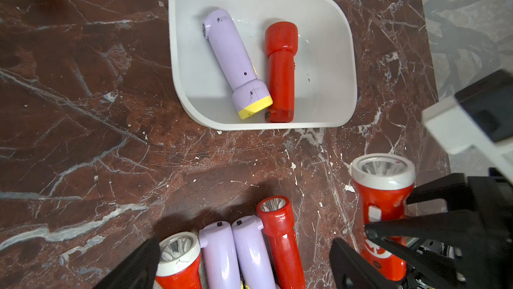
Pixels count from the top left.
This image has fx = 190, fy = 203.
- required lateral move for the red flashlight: Right
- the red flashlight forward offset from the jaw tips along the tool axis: 6.5 centimeters
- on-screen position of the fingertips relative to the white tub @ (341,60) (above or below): Below
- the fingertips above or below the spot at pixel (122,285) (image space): Above
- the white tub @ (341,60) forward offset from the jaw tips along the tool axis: 23.8 centimeters
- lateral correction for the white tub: Right
